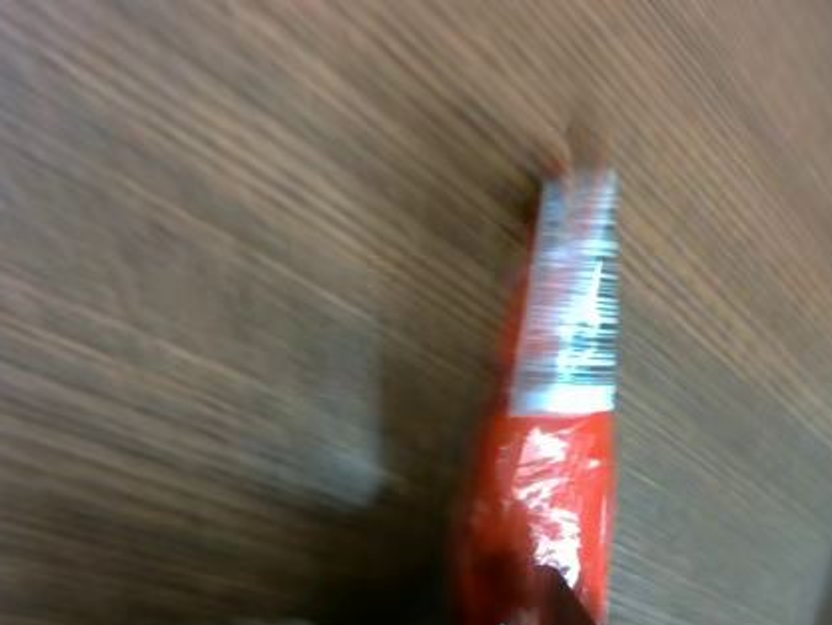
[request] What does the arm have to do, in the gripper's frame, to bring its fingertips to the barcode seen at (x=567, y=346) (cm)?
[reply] 1.1 centimetres to the right, 3.6 centimetres up and 0.9 centimetres forward
